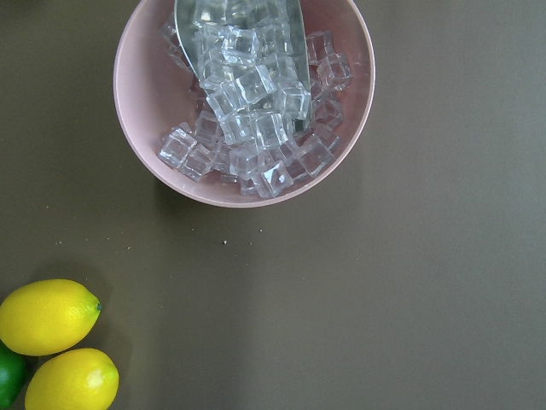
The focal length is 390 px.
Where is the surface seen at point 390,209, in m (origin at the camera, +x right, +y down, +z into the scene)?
(0.111, 0.006, 0.377)

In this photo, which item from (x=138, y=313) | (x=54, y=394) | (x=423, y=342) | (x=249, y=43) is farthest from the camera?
(x=138, y=313)

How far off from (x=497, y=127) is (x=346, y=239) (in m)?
0.177

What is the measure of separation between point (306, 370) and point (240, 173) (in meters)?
0.201

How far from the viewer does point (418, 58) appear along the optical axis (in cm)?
38.1

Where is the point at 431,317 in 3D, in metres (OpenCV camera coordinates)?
(0.147, 0.106, 0.369)

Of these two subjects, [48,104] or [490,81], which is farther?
[48,104]

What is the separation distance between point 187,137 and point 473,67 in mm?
278

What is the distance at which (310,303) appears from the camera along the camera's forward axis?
38.0 cm

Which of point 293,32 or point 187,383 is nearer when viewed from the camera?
point 293,32

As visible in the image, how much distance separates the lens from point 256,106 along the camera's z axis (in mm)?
307

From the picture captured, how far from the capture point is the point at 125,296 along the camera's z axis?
15.62 inches

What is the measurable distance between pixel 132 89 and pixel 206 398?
0.966 feet

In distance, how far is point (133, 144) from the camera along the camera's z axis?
301mm

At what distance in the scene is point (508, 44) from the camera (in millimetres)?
374

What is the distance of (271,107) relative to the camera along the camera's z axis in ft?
0.998

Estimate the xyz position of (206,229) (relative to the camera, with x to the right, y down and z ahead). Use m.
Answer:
(-0.067, 0.025, 0.392)

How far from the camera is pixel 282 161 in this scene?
312 mm

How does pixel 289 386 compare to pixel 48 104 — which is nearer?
pixel 289 386

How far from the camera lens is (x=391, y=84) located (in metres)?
0.382

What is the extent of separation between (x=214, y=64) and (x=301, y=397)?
12.22 inches

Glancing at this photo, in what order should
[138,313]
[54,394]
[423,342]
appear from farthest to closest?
[138,313], [423,342], [54,394]

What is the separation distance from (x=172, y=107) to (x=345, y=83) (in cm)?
15.8
